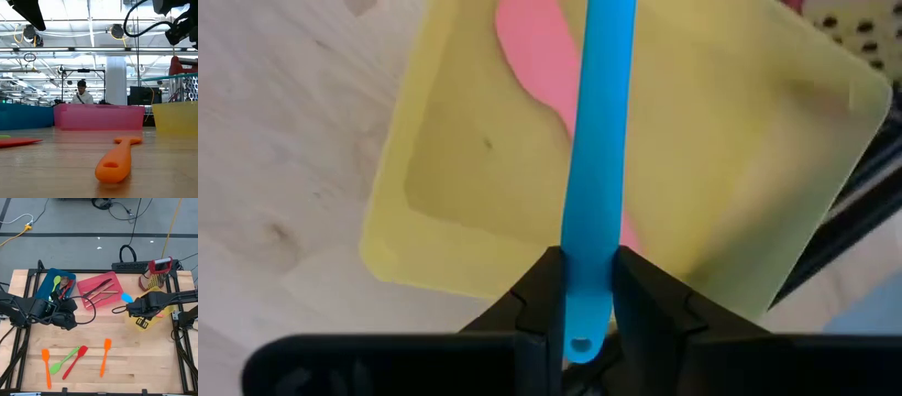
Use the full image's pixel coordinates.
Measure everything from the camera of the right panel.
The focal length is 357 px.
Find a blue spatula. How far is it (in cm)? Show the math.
Position in the image: (597, 132)
Edge pixels: (569, 179), (623, 183)
Size in the image = sqrt((623 - 569)^2 + (183 - 179)^2) = 54 px
Actual size ≈ 1.5 cm
Depth = focal length * actual size / size in the image = 357 * 1.5 / 54 = 9.9 cm
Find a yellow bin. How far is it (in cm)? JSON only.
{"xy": [453, 177], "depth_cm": 22.4}
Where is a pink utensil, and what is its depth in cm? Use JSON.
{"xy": [534, 55], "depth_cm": 21.2}
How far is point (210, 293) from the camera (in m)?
0.21
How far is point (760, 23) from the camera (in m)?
0.23
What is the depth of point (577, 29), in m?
0.21
